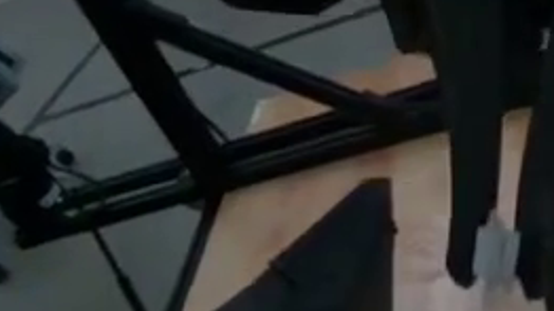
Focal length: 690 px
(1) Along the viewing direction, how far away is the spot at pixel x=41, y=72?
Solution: It's about 3891 millimetres away.
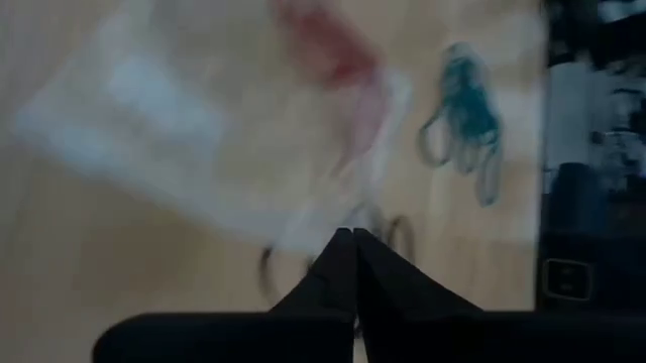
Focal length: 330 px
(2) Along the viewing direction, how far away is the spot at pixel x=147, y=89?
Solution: It's about 138 millimetres away.
